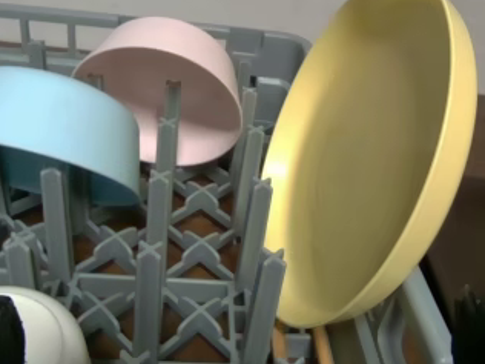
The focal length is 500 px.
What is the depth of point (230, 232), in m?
0.338
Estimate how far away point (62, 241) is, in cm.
26.6
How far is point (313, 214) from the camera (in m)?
0.301
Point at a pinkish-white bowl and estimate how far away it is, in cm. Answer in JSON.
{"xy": [157, 51], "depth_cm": 31.9}
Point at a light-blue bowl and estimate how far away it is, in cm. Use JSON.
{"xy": [23, 112], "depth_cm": 23.8}
